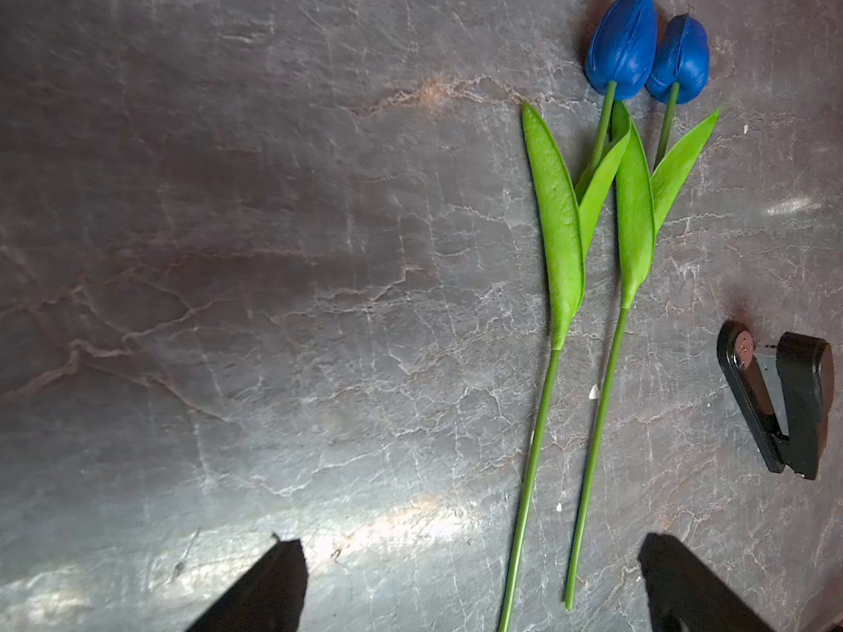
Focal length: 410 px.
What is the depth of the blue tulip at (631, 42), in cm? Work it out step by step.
Actual span ≈ 3.1 cm
Endpoints: (596, 32), (655, 50)
Span in the image = √((655 − 596)² + (50 − 32)²) = 62 px
Depth = focal length × actual span ÷ span in the image = 410 × 3.1 ÷ 62 = 20.5 cm
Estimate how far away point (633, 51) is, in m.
0.204
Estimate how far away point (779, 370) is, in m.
0.288
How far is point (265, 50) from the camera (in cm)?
14.3
